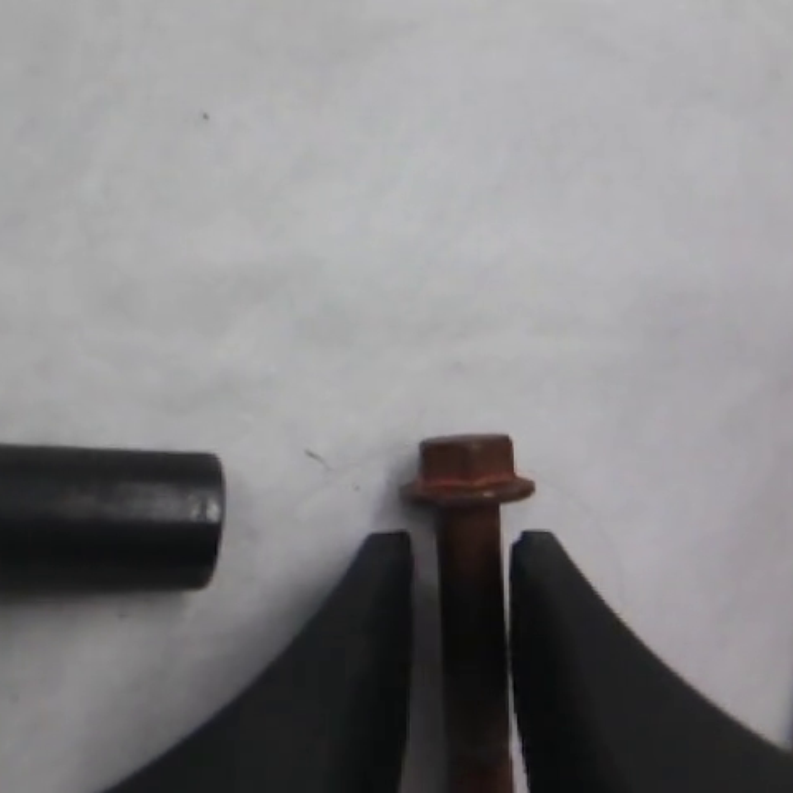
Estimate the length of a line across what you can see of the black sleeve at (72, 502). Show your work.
True size ≈ 1.7 cm
Edge pixels: (69, 593), (75, 448)
Size in pixels = √((75 − 69)² + (593 − 448)²) = 145 px
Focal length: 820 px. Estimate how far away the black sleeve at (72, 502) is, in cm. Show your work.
Depth = focal length × true size / size in pixels = 820 × 1.7 / 145 = 9.6 cm
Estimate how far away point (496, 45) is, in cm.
14.1
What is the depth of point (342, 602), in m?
0.10
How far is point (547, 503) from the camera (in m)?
0.14
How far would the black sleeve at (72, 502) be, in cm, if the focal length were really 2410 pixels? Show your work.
Depth = focal length × true size / size in pixels = 2410 × 1.7 / 145 = 28.3 cm
